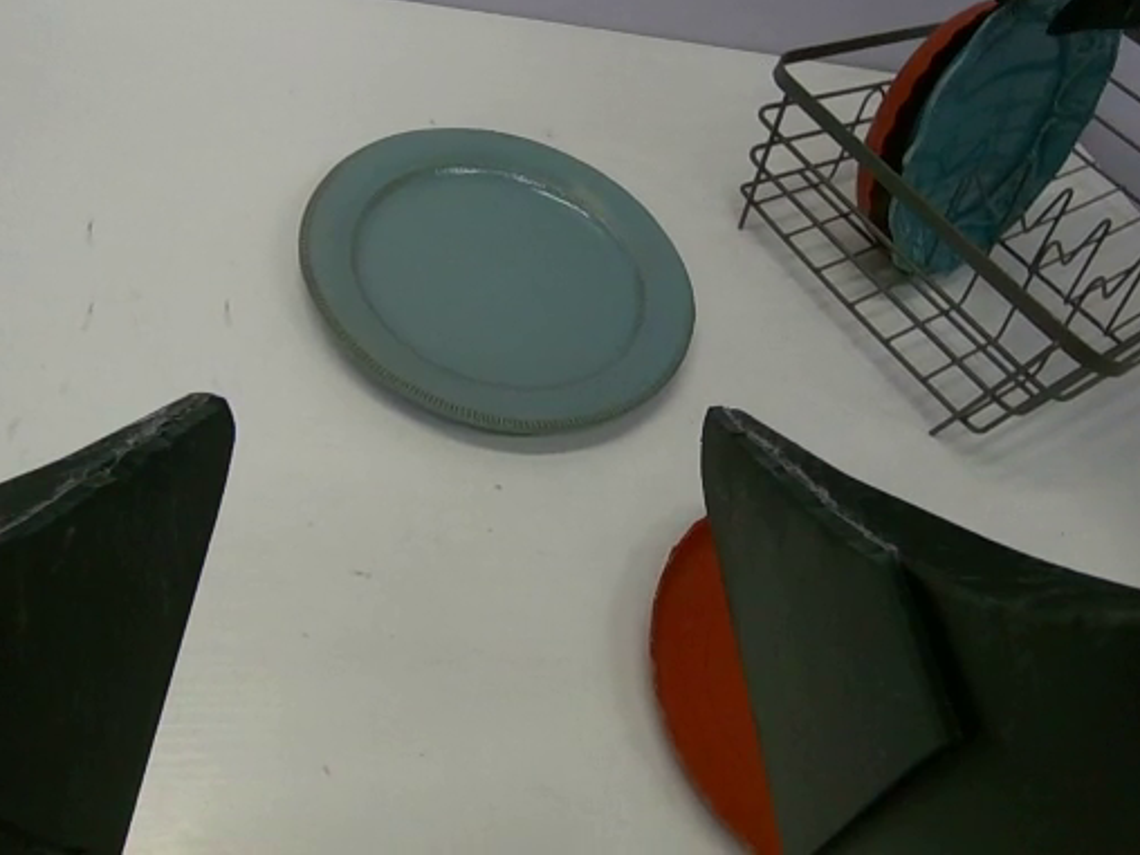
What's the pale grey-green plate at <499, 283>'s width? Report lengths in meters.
Somewhere near 0.214m.
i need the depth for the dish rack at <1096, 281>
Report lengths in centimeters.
Approximately 60.2cm.
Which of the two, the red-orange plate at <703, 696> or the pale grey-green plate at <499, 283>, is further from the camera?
The pale grey-green plate sits farther back.
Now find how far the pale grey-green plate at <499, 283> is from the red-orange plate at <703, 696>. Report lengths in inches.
That's roughly 9.0in.
